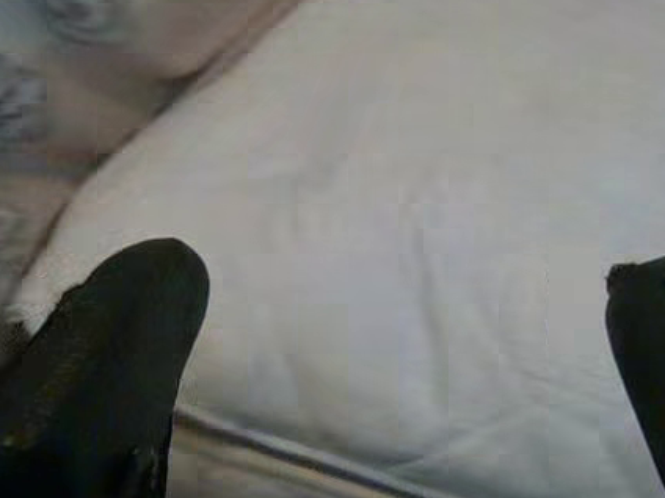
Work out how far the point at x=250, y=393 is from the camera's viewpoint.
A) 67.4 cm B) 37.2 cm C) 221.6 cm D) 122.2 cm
B

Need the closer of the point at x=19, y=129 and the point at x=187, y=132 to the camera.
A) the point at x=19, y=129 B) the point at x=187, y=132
A

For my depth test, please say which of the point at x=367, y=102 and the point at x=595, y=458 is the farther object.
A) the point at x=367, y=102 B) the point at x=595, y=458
A

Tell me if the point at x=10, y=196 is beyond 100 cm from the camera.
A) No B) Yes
A

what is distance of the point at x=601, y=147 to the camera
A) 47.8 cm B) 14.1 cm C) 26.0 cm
A

